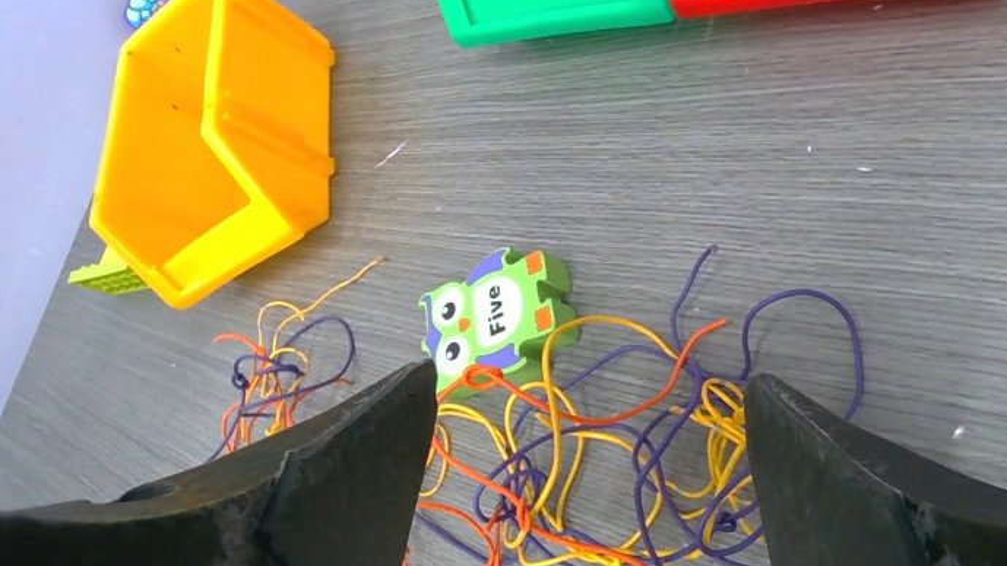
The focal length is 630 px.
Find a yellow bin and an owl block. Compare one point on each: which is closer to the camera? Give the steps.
Yellow bin: pixel (211, 196), depth: about 42.1 cm
Owl block: pixel (494, 313), depth: about 26.0 cm
Comparison: 26.0 < 42.1
Closer: owl block
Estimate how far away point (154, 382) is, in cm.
43.2
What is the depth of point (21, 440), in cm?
52.3
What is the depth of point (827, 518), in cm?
9.6
